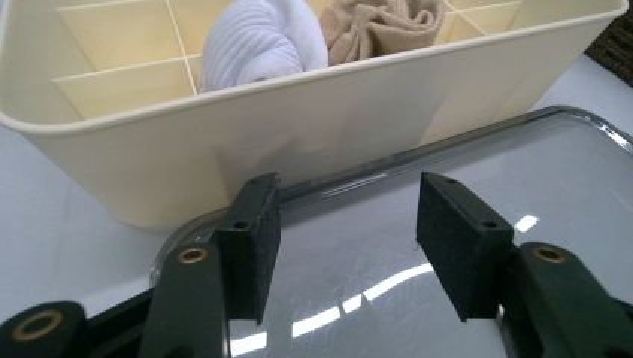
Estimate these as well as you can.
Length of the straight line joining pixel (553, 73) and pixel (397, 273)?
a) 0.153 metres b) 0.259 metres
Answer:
a
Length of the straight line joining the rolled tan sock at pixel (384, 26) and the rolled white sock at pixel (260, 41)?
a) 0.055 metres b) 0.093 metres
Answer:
a
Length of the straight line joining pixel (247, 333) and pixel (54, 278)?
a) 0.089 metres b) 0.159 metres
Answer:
a
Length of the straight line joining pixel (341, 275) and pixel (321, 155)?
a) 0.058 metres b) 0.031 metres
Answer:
a
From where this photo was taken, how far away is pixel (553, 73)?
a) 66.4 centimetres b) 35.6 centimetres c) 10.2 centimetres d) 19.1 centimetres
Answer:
d
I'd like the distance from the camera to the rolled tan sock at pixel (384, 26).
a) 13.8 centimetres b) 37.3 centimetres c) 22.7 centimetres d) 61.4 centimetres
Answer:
a
